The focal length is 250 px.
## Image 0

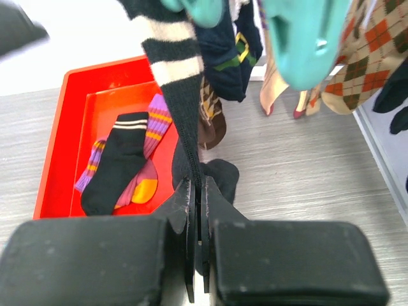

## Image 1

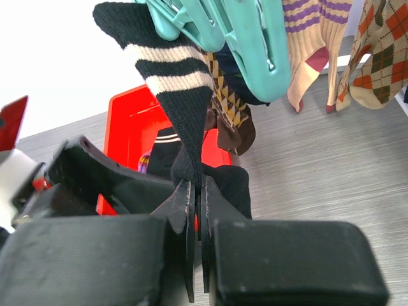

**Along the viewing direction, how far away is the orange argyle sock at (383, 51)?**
roughly 38 cm

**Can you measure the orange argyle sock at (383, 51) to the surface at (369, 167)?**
roughly 20 cm

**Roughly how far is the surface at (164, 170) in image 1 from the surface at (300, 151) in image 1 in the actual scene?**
roughly 29 cm

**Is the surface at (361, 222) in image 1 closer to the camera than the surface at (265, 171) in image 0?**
yes

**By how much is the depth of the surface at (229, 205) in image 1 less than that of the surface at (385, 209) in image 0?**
35 cm

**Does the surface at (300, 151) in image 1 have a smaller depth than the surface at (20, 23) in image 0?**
no

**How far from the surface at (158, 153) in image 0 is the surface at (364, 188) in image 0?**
roughly 42 cm

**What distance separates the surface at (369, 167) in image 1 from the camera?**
roughly 46 cm

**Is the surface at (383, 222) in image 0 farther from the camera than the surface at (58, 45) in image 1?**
no

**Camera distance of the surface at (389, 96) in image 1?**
roughly 45 cm

